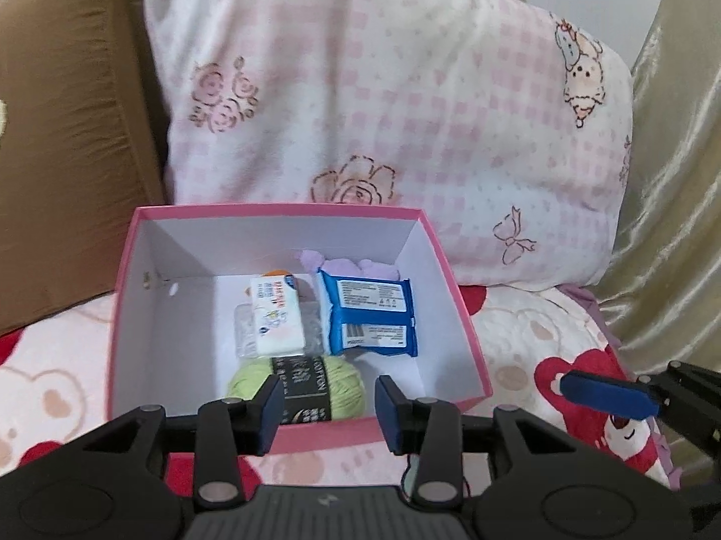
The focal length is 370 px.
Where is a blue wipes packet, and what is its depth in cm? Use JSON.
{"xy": [371, 313], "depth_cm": 35.3}
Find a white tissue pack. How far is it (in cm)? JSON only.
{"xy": [276, 317], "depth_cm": 32.9}
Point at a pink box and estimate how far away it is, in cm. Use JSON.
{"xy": [456, 308], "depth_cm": 31.6}
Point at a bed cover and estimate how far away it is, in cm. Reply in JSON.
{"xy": [21, 388], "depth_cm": 28.5}
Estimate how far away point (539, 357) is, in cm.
41.4
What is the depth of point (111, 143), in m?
0.282
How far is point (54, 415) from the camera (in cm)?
28.1
